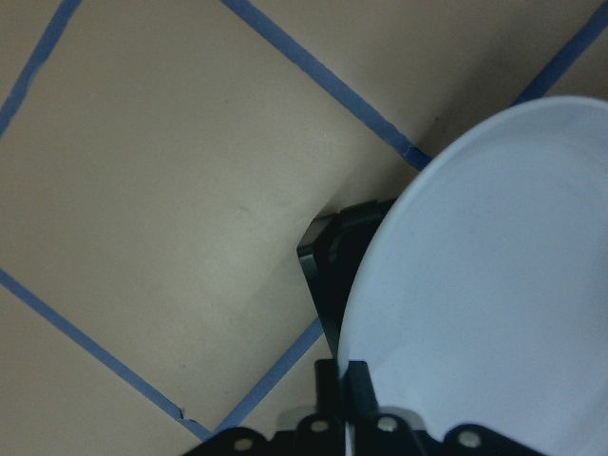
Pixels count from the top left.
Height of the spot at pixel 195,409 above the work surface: 0.000 m
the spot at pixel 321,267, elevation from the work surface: 0.058 m
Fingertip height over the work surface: 0.117 m
